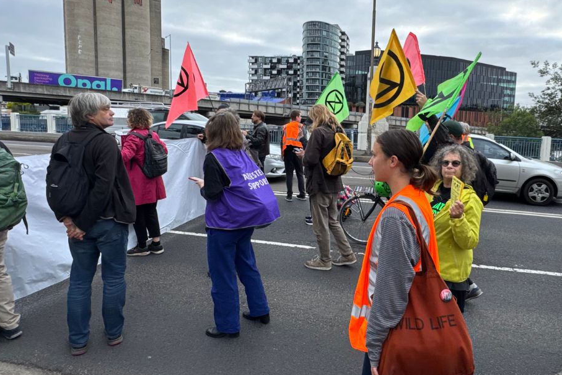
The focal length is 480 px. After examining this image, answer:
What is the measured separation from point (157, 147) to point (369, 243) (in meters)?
4.29

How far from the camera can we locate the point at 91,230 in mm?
3377

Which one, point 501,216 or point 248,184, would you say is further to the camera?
point 501,216

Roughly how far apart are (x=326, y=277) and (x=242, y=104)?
61.7 m

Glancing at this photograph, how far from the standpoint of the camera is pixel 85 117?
11.2 feet

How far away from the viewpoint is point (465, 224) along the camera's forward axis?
3.03 metres

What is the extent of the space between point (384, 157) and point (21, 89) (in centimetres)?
6390

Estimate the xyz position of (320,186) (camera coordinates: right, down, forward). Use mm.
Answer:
(440, -5, 5416)

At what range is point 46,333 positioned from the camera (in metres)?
3.83

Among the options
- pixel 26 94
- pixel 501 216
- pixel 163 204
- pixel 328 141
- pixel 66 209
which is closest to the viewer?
pixel 66 209

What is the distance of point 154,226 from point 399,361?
4761mm

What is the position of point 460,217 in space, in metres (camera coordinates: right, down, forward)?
(1.11, 0.19, 2.98)

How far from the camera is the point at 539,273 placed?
566 cm

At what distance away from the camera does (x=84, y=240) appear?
3422mm

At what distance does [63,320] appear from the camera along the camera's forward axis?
4086 mm

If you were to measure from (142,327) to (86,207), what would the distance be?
4.09 feet

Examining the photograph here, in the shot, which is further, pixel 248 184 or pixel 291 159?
pixel 291 159

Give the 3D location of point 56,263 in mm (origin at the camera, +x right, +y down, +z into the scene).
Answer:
(-2311, 779, 4888)

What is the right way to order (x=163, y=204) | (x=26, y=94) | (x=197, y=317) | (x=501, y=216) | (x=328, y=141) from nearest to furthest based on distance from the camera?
(x=197, y=317)
(x=328, y=141)
(x=163, y=204)
(x=501, y=216)
(x=26, y=94)

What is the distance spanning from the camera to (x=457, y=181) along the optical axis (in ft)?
9.24

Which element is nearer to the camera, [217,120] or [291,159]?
[217,120]

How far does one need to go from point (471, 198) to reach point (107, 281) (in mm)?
2667

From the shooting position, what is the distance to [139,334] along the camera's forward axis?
3841 mm
